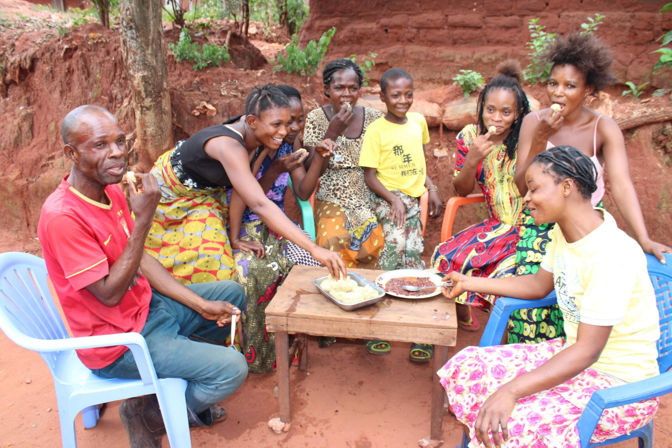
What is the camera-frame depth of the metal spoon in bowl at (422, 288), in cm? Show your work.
Edges: (402, 288), (452, 286)
Physical size parallel to the image plane ~ 27.4 cm
Size in pixels = sqrt((452 - 402)**2 + (288 - 286)**2) = 50 px
Focal length ~ 460 px
Distance = focal length * physical size / size in pixels = 460 * 27.4 / 50 = 252.1 cm
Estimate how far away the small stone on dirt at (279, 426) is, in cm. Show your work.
Edges: (268, 425), (290, 425)
Physical size parallel to the image plane ~ 12.7 cm
Size in pixels = 290 - 268 = 22 px
Distance = focal length * physical size / size in pixels = 460 * 12.7 / 22 = 265.5 cm
